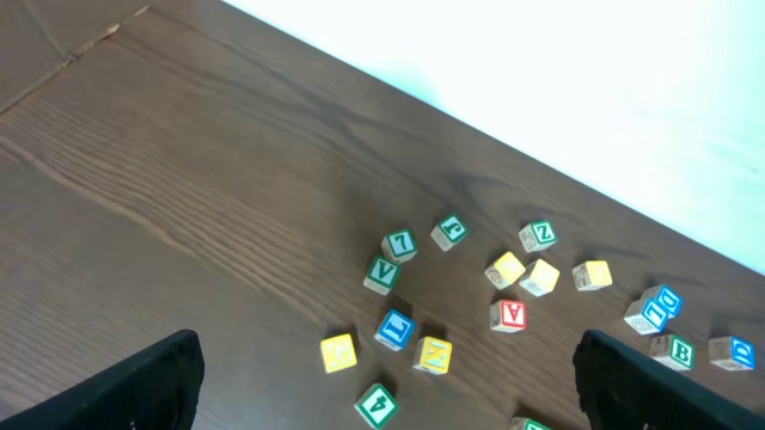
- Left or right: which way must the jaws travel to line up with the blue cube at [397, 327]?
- Confirmed: right.
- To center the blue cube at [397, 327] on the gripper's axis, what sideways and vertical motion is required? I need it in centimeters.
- Shift 1.3 cm right and 20.9 cm down.
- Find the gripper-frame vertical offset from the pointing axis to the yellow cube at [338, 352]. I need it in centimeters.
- You'd move 21.7 cm down.
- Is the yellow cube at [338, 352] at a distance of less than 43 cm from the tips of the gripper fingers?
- yes
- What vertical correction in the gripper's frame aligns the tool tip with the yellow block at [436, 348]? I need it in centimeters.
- The gripper should go 22.8 cm down.
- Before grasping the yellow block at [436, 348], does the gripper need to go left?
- no
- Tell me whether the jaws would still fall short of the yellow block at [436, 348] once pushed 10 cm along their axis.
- yes
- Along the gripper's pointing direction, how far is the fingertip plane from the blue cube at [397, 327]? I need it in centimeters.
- It's 23.9 cm.
